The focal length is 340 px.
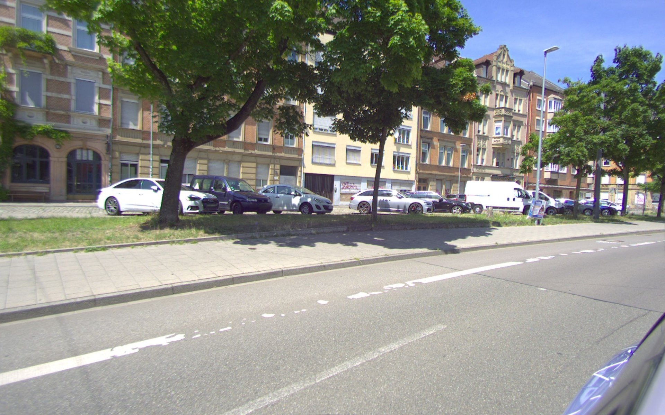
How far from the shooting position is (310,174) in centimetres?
3035

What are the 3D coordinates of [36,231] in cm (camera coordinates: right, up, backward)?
(-673, -62, -795)

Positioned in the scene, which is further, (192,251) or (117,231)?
(117,231)

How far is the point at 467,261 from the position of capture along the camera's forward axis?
831cm

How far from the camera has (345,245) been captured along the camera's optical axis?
357 inches

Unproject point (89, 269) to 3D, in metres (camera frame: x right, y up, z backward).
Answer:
(-3.98, -1.06, -5.72)

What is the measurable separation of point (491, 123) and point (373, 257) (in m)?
41.4

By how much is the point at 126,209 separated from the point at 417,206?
13716mm

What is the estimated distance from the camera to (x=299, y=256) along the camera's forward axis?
7559mm

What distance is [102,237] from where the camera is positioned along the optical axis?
25.9 feet

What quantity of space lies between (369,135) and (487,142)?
1359 inches

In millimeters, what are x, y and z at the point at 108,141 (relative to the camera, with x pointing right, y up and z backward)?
(-14093, 3828, -22125)

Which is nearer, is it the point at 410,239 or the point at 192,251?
the point at 192,251

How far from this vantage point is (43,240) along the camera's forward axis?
7.30 metres

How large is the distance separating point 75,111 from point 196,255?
20255 millimetres

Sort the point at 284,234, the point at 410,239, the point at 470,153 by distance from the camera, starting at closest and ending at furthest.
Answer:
the point at 284,234, the point at 410,239, the point at 470,153

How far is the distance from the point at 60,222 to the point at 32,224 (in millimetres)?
567

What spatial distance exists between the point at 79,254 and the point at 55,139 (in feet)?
61.4

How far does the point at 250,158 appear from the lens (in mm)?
27094

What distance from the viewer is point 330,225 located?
1156 cm

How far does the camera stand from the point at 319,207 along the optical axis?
1551cm

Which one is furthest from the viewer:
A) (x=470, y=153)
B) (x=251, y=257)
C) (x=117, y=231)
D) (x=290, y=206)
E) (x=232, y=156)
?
(x=470, y=153)

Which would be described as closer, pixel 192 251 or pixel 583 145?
pixel 192 251
